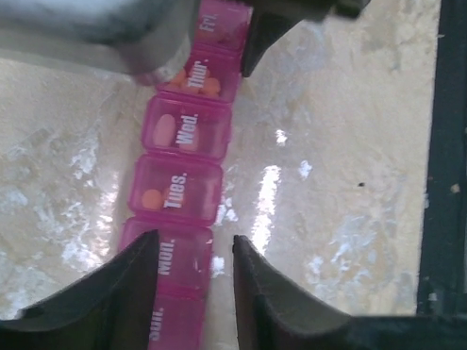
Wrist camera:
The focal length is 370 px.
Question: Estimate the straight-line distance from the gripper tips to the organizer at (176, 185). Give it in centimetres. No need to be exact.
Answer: 3 cm

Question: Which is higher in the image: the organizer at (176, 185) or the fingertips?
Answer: the organizer at (176, 185)

